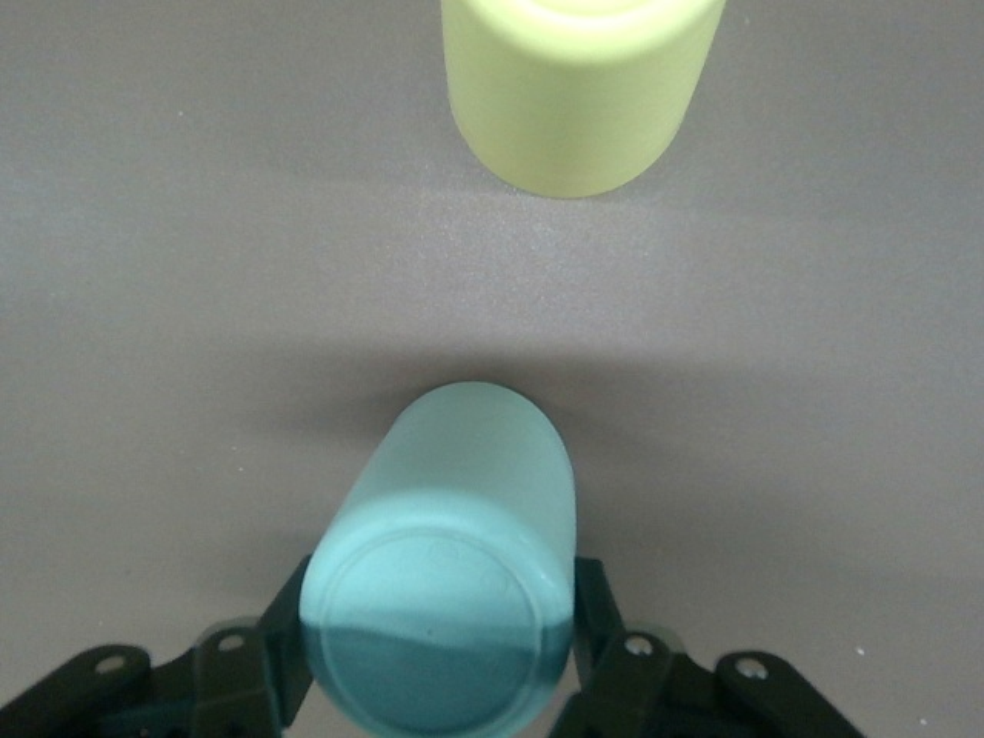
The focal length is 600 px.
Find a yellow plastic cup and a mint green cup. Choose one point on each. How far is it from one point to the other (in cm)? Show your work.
Yellow plastic cup: at (572, 91), depth ≈ 12.1 cm
Mint green cup: at (438, 591), depth ≈ 11.7 cm
Difference across the image ≈ 10.4 cm
Depth difference = 12.1 - 11.7 = 0.4 cm
Distance = √(difference across the image² + depth difference²) = √(10.4² + 0.4²) = 10.4 cm
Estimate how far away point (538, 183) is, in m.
0.179
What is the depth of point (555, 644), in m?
0.118
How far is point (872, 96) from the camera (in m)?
0.181
